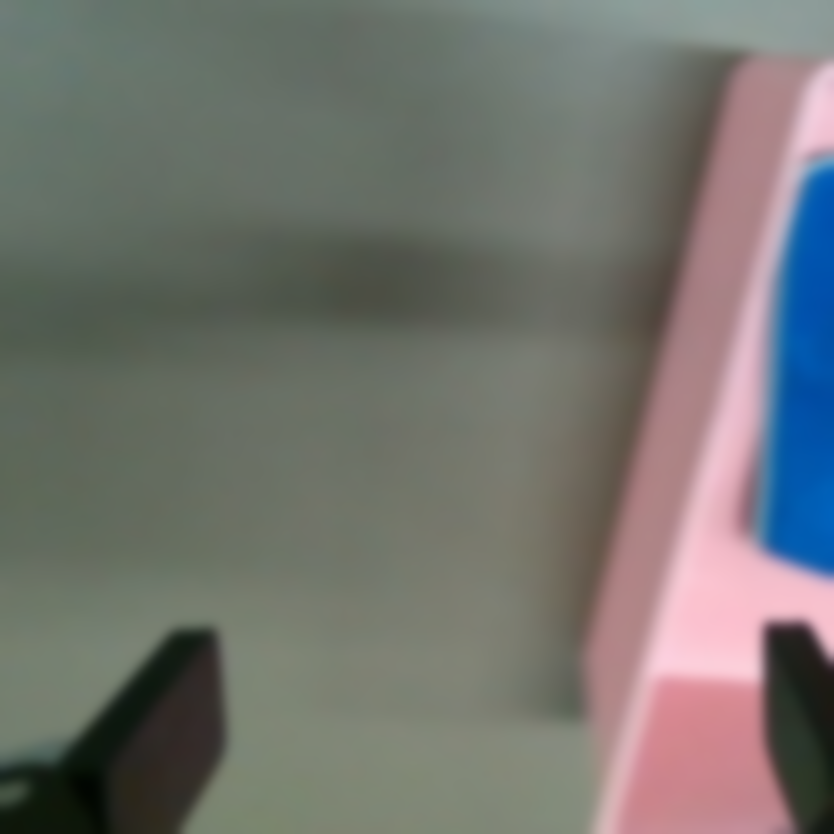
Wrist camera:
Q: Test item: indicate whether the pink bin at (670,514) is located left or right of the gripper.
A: Right.
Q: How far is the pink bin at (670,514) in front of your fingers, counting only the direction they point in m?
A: 0.168 meters.
